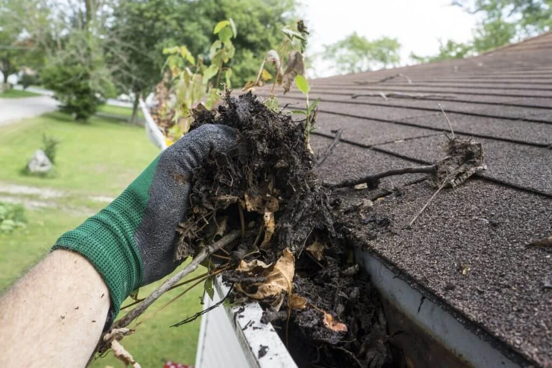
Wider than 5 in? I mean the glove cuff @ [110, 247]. No
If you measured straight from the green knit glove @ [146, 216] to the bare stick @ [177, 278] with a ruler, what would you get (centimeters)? Around 6.2 cm, point to point.
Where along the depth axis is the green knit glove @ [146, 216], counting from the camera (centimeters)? I'd say 44.0 cm.
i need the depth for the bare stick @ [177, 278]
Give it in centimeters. 42.0 cm or so.
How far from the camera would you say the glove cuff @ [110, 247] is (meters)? The glove cuff @ [110, 247] sits about 0.428 m away.
